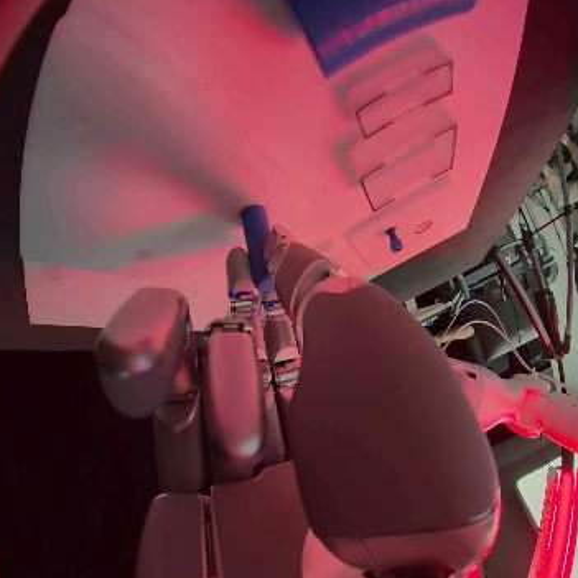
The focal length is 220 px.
Who's closer to the camera, the surface at (483, 219) or the surface at (287, 116)? Answer in a sentence.
Answer:
The surface at (287, 116) is closest.
What's the camera's distance to the surface at (440, 307)? Answer in a sentence.
Answer:
It's roughly 1343 millimeters from the lens.
Q: distance between the surface at (287, 116) and the surface at (343, 205)? Tell me briefly.
Answer:
Straight line: 85 millimeters.
If you stretched a string from the surface at (483, 219) straight to the surface at (506, 178), how long would it be? Tell me briefly.
Answer:
Close to 104 millimeters.
How far apart, point to point, are the surface at (409, 254) and the surface at (440, 307)? Tell me briefly.
Answer:
Around 1385 millimeters.
